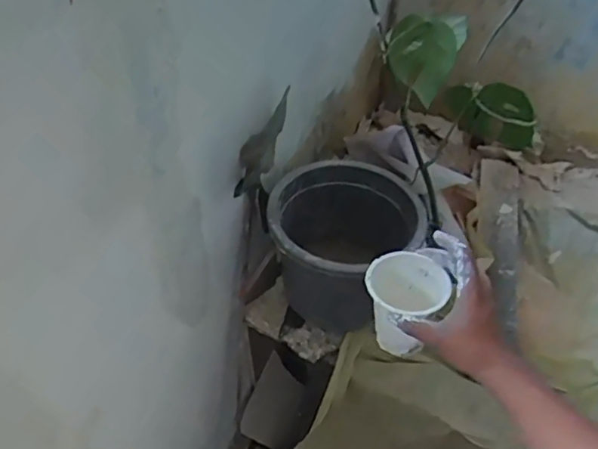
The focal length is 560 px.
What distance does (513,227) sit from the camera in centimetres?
143.7

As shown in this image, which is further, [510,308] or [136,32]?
[510,308]

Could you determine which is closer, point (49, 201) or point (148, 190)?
point (49, 201)

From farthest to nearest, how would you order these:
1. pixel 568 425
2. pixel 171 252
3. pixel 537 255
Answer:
1. pixel 537 255
2. pixel 171 252
3. pixel 568 425

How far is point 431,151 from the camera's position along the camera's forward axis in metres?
1.575

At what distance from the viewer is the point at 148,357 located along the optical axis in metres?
0.999

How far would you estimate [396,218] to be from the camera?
1178 mm

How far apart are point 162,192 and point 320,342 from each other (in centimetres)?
51.2

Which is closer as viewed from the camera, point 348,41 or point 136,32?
point 136,32

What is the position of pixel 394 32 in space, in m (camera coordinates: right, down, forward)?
(0.184, -0.369, 1.088)

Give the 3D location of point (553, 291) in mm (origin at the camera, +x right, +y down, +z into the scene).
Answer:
(628, 165, 1390)

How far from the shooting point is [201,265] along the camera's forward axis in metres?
1.038

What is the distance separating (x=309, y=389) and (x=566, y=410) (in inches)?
47.91

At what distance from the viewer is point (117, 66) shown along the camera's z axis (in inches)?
25.70

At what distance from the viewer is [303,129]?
1.365 metres

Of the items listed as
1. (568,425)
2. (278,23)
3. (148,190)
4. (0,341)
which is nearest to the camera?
(568,425)

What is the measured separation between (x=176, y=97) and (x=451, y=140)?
964mm

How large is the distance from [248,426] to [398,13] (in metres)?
1.255

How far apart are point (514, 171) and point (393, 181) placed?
486 millimetres

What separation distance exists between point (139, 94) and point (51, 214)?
179 millimetres

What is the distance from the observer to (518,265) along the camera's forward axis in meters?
1.420

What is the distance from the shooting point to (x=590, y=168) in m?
1.441

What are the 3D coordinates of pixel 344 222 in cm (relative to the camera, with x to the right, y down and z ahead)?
(9.9, -0.4, 122.0)
